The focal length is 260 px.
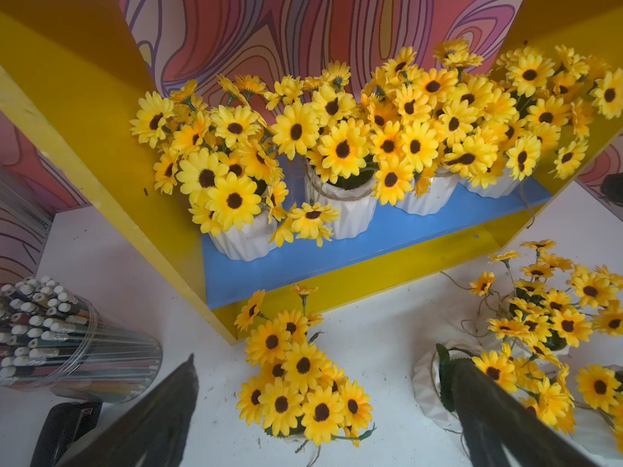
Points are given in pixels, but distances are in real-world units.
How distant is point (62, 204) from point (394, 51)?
0.761 m

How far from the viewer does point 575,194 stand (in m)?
0.557

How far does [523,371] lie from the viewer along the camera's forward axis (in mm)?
253

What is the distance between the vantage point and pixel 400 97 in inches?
8.51

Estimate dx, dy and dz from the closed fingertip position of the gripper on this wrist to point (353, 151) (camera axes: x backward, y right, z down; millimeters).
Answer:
(-103, 28, -108)

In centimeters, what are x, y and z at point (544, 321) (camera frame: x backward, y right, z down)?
(-27.6, 25.6, 9.1)

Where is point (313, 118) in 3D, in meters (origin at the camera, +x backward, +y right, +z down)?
(-0.190, 0.002, -0.079)

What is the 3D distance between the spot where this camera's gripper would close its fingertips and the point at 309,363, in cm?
14.7

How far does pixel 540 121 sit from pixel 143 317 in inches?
23.11

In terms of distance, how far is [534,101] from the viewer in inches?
10.52

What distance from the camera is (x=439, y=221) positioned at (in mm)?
343

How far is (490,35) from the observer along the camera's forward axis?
58.2 cm

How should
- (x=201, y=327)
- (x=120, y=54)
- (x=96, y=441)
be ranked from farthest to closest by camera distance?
(x=201, y=327)
(x=120, y=54)
(x=96, y=441)

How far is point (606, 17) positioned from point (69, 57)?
49.3 centimetres

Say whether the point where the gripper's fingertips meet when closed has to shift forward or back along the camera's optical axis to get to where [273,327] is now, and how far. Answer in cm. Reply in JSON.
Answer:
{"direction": "forward", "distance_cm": 14.7}

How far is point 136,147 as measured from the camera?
204mm

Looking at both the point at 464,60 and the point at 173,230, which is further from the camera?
the point at 464,60

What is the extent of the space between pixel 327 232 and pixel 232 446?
11.67 inches

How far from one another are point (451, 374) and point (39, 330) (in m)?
0.410

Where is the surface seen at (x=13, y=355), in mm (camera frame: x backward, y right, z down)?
(-226, -242, 93)

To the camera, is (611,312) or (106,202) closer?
(106,202)

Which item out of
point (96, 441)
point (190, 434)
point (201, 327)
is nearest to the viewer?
point (96, 441)

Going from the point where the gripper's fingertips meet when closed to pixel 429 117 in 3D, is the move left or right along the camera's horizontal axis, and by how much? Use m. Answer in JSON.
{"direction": "right", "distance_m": 0.099}

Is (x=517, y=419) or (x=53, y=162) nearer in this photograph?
(x=517, y=419)

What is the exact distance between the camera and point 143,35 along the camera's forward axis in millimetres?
413

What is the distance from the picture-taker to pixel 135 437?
6.8cm

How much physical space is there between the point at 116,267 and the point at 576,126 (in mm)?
668
